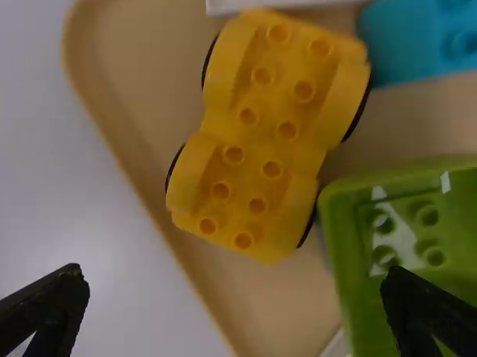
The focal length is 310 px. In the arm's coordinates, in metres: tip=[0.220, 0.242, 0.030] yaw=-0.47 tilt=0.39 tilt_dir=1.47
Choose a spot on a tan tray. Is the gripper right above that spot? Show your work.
Tan tray: pixel (143, 65)
Spot straight below the gripper: (244, 249)
Gap right in the image ≈ -0.051 m
Gap up in the image ≈ 0.081 m
Image right, in the arm's axes = (cos(yaw), sin(yaw)) = (cos(-0.47), sin(-0.47)) = (0.892, -0.453)
Image up, in the arm's axes = (-sin(yaw), cos(yaw)) = (0.453, 0.892)
Move = gap right × image right + gap up × image up = -0.051 × (0.892, -0.453) + 0.081 × (0.453, 0.892) = (-0.009, 0.095) m
New position = tip + move = (0.220, 0.242) + (-0.009, 0.095) = (0.211, 0.337) m
Length of the move = √((-0.009)² + 0.095²) = 0.095 m
Lined up (within 0.02 m)? 0.095 ≥ 0.02, so no
